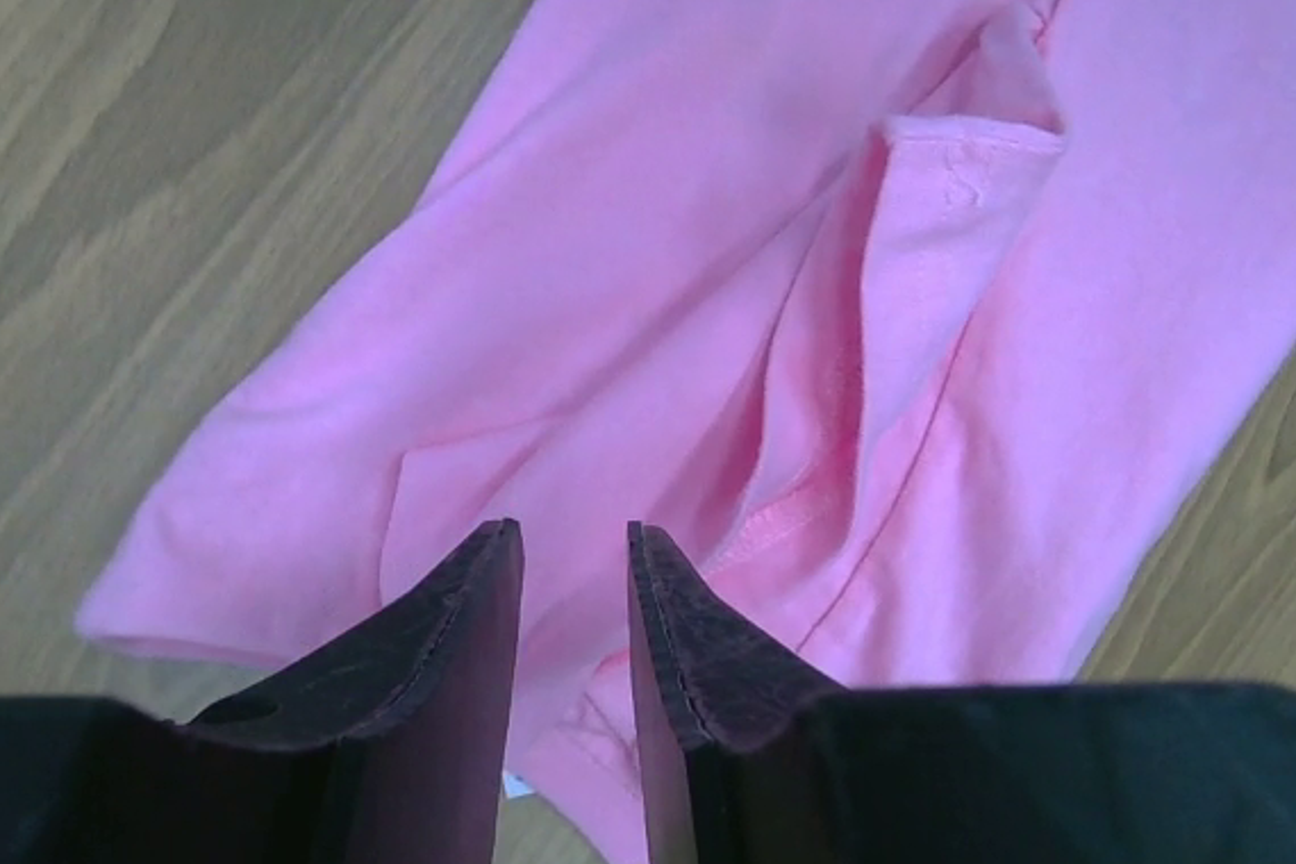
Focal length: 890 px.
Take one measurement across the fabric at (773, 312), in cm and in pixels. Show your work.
True size ≈ 18.2 cm
Endpoints: (487, 92), (1124, 583)
Apparent size = √((1124 − 487)² + (583 − 92)²) = 804 px
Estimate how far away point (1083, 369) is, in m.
0.205
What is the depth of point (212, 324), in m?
0.200
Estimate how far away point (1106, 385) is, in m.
0.204
